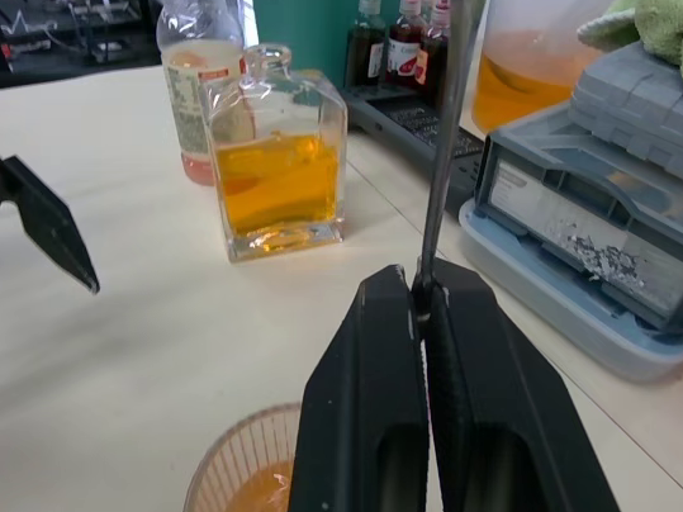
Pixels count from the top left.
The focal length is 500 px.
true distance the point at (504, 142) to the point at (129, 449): 11.4 in
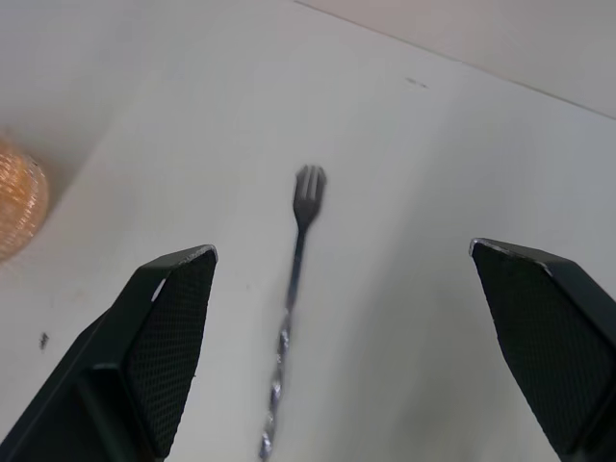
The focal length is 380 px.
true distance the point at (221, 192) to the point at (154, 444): 5.6 in
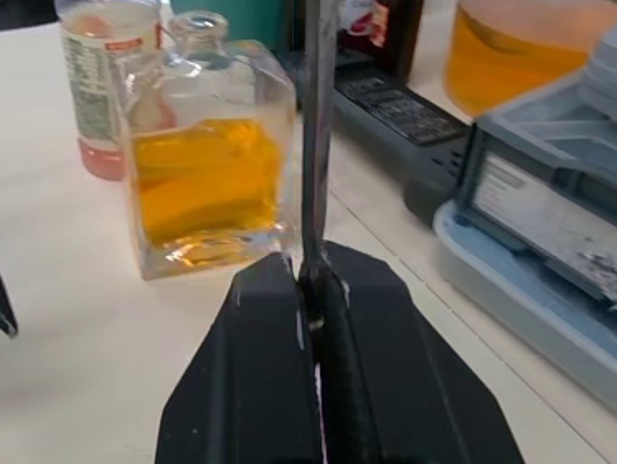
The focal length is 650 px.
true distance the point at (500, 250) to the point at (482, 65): 8.0 in
